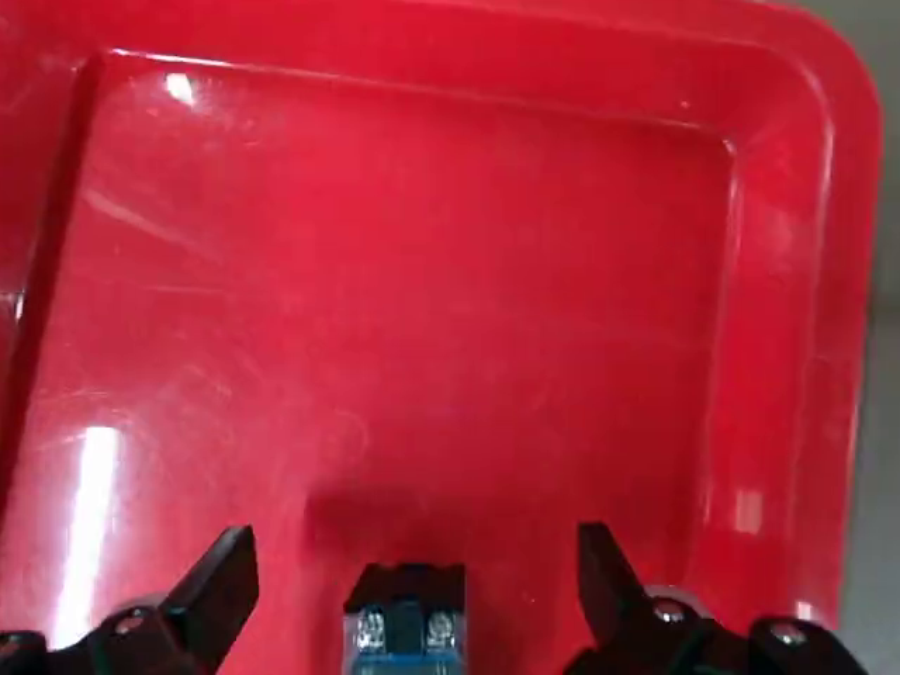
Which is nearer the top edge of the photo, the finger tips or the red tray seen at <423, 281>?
The red tray seen at <423, 281> is nearer the top of the photo than the finger tips.

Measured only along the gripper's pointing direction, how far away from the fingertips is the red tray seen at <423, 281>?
Depth-wise, along the approach, the red tray seen at <423, 281> lies in front of the fingers by 0.022 meters.

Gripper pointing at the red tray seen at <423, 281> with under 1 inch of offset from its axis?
no

